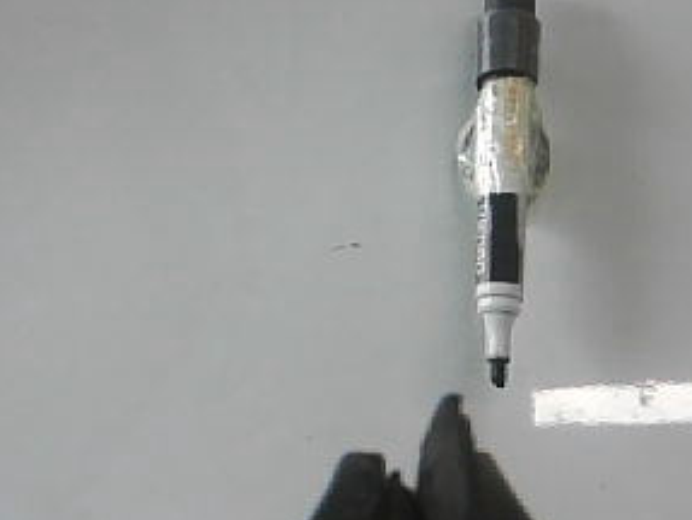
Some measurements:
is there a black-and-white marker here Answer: Yes.
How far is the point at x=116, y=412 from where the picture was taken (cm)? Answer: 37.9cm.
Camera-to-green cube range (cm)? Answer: I'd need a view that shows the green cube, and this one doesn't.
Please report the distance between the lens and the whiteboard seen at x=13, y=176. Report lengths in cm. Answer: It's about 40.0cm away.
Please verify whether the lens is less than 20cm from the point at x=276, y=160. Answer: No.
